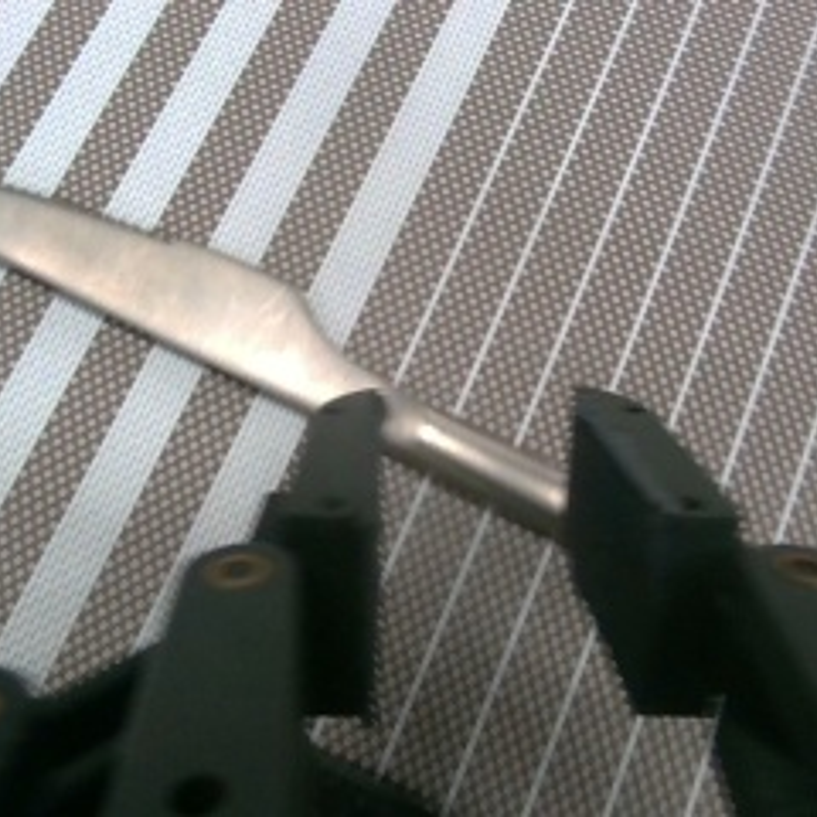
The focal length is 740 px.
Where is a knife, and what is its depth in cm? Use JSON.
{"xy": [188, 297], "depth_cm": 14.2}
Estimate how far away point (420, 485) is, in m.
0.138
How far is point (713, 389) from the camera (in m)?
0.142
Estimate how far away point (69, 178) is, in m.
0.150
